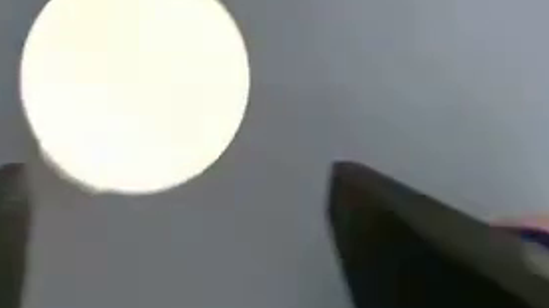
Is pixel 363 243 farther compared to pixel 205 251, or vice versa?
pixel 205 251

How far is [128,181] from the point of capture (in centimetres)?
12.4

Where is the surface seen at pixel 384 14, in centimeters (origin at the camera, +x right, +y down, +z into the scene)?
(3.2, -4.2, 20.5)

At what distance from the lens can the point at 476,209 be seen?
0.214 meters

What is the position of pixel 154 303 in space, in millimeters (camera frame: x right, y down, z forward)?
(-35, 43, 188)

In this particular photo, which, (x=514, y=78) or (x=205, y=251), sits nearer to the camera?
(x=205, y=251)

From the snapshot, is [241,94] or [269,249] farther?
[269,249]

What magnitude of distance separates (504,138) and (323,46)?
63 millimetres

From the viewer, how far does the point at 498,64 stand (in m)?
0.215

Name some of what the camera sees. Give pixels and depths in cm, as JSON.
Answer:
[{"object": "white cap", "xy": [138, 76], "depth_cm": 12.4}]

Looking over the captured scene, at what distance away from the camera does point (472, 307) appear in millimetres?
80

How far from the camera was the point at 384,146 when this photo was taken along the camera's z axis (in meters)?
0.206

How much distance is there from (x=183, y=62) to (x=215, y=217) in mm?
75

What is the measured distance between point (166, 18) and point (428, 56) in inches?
4.21

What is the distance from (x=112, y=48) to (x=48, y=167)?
0.069 m

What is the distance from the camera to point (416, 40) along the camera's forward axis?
208 millimetres

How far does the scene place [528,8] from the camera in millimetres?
218

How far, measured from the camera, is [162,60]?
125 mm
